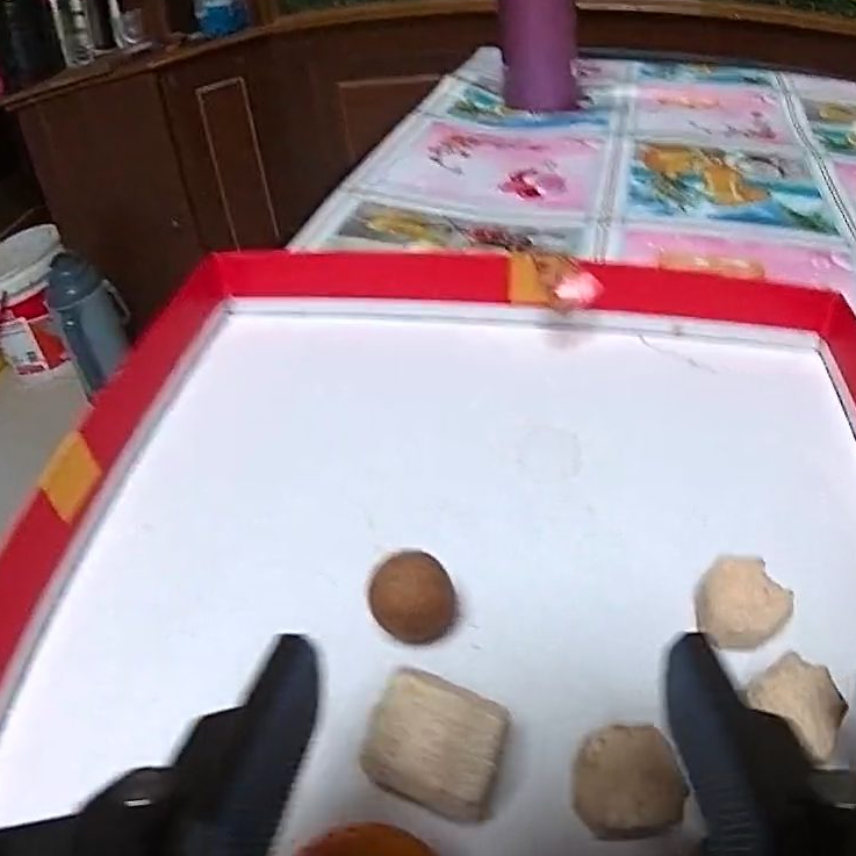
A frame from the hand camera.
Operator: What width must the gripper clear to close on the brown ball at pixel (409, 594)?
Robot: 2.0 cm.
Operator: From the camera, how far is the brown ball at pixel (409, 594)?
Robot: 16.2 cm.
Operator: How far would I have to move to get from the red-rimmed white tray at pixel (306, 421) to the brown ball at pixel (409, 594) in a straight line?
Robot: 10.0 cm.
